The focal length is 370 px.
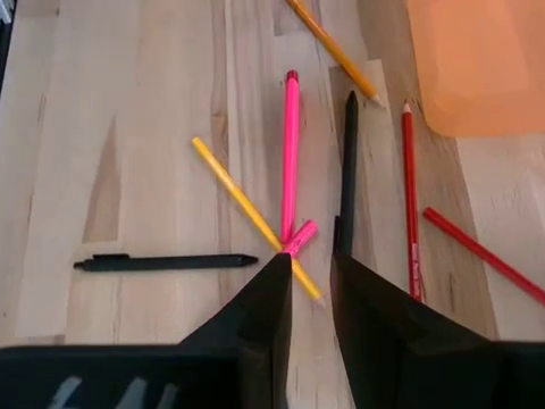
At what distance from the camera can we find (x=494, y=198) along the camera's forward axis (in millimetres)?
262

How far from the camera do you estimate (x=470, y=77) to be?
0.292 m

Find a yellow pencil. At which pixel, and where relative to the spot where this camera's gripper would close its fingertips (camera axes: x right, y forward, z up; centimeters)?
(251, 213), offset (-2.9, 17.4, 1.2)

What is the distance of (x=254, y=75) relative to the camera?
1.065ft

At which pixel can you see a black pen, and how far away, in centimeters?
[346, 170], 28.1 centimeters

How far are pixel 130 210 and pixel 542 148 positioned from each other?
1.062 feet

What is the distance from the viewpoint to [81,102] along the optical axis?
34.5cm

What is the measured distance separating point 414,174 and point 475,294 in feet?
0.309

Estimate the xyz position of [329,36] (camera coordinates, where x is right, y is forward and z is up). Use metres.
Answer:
(0.051, 0.322, 0.148)

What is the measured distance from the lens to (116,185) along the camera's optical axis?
0.314m

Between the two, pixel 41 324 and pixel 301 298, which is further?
pixel 41 324

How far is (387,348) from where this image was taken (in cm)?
6.4

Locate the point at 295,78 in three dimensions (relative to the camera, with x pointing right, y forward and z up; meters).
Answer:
(0.019, 0.300, 0.103)

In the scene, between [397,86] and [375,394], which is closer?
[375,394]

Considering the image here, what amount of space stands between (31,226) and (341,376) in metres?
0.279

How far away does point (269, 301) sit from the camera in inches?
2.87

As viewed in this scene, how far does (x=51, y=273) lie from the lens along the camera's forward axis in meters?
0.299

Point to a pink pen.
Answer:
(291,153)

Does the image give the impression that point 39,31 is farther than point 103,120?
Yes

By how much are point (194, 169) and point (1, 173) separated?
0.185 m
